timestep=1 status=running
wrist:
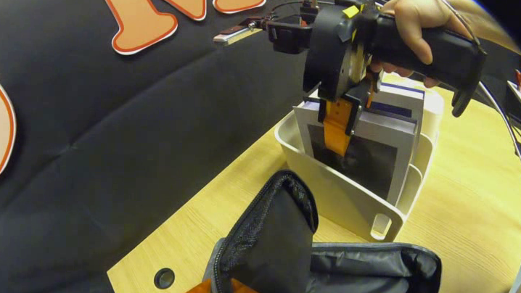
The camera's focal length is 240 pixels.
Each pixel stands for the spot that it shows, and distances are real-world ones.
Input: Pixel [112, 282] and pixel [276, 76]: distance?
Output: 746 mm
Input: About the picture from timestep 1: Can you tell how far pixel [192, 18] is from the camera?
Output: 356 mm
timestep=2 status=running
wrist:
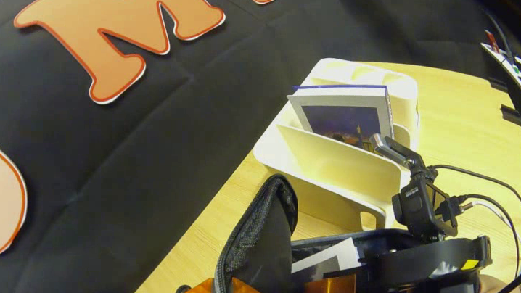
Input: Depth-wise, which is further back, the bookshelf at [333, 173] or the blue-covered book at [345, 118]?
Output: the bookshelf
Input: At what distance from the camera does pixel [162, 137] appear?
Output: 437 mm
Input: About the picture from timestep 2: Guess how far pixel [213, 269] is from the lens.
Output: 457 mm
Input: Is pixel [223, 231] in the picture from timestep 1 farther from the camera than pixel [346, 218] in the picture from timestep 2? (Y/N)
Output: Y
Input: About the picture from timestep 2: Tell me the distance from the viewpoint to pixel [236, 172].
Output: 658 mm
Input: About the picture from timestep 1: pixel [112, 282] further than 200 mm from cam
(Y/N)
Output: Y
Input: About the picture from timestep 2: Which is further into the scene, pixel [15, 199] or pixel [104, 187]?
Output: pixel [104, 187]
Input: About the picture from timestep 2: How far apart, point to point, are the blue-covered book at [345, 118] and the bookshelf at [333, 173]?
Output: 144 mm
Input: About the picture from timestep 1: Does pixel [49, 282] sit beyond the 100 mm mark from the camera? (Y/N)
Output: Y
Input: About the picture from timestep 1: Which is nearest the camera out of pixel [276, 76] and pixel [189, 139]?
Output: pixel [189, 139]
